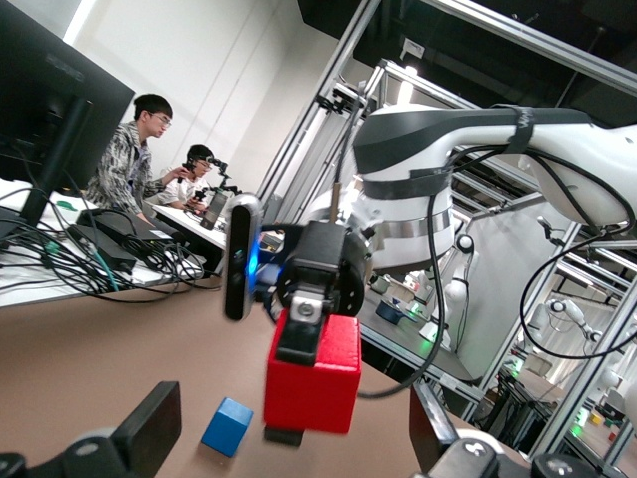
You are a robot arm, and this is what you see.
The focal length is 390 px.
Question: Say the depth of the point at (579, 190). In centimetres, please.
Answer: Its depth is about 42.0 centimetres.

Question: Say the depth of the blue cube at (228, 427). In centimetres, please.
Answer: Its depth is about 51.5 centimetres.

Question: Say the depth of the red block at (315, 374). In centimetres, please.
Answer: Its depth is about 23.3 centimetres.

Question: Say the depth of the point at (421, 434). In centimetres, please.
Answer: Its depth is about 13.1 centimetres.

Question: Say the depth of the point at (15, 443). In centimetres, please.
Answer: Its depth is about 38.7 centimetres.

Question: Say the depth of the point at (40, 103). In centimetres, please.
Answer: Its depth is about 80.7 centimetres.

